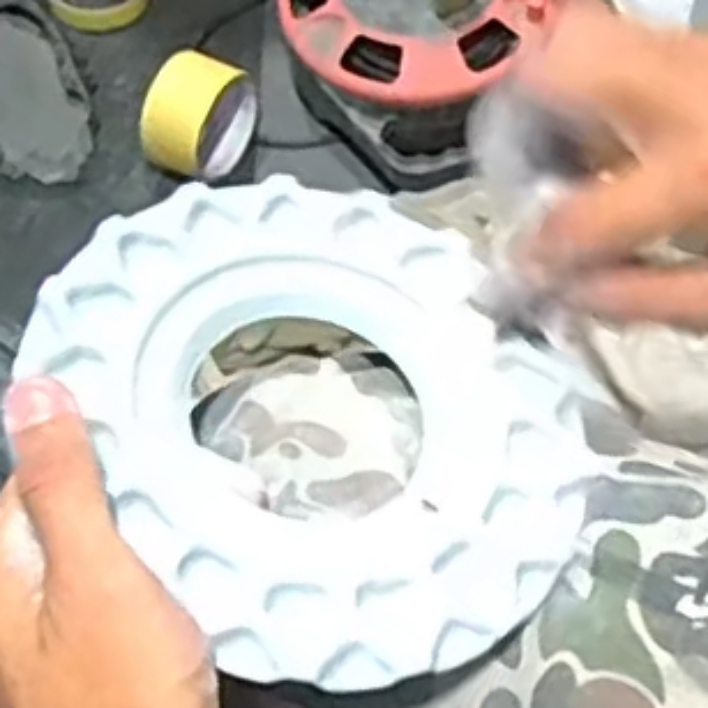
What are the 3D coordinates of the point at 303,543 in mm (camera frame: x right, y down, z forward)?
(-14, 51, 354)

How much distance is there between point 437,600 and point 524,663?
0.04 m

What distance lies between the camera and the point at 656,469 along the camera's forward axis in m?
0.41

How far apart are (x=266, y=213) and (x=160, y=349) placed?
6.4 cm

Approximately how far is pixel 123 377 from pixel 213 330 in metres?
0.03

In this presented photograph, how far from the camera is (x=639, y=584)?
1.227 ft

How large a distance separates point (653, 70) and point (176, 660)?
20.3 centimetres

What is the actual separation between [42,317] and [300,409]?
0.08m

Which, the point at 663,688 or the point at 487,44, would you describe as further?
the point at 487,44

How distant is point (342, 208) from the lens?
42.2cm

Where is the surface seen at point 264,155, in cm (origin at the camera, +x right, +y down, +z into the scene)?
(-6.8, -15.0, 96.8)

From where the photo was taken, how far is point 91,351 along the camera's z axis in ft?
1.21

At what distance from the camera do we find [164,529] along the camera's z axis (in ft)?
1.12

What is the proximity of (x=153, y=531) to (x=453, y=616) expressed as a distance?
0.08 m

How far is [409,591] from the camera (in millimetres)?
347

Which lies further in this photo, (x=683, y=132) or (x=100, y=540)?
(x=683, y=132)

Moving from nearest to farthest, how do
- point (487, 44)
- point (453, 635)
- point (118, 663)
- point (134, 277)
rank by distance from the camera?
point (118, 663) → point (453, 635) → point (134, 277) → point (487, 44)

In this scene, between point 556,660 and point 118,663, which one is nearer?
point 118,663

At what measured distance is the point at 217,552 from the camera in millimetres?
341

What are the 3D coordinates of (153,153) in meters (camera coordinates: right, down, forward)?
(-0.145, -0.145, 0.924)

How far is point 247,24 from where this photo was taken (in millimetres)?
1061

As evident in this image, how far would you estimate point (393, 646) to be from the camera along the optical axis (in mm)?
337

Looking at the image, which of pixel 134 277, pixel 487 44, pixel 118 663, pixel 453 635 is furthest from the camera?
pixel 487 44
